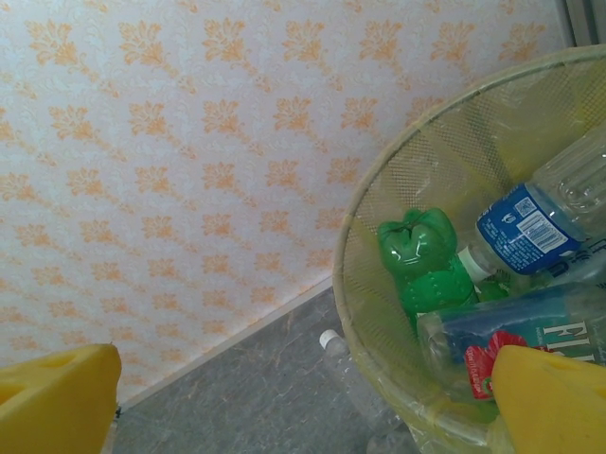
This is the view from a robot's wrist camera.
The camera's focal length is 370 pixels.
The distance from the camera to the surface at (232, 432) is 64.0cm.
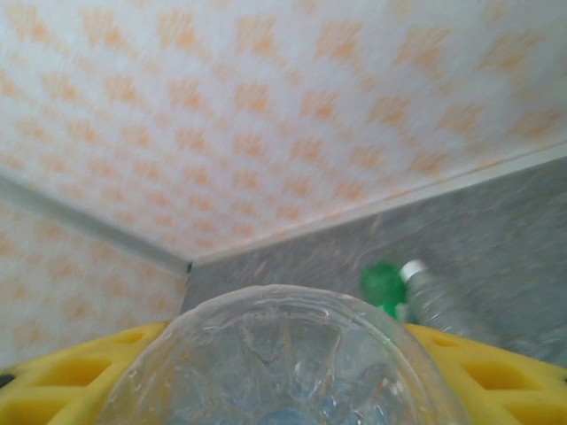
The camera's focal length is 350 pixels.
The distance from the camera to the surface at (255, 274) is 74.6cm.
